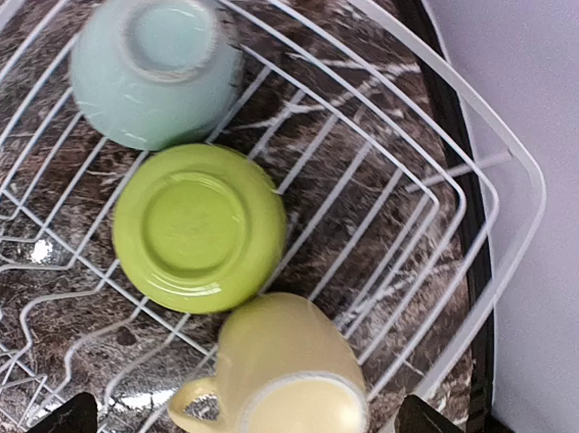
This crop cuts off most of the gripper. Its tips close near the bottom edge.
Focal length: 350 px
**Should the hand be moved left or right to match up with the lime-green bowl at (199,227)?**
left

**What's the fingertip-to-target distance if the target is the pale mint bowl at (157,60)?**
164 millimeters

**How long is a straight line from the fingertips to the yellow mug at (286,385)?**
40 millimeters

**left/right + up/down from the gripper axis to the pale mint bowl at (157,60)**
46 millimeters to the left, 103 millimeters up

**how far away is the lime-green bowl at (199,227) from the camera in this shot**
181 millimeters

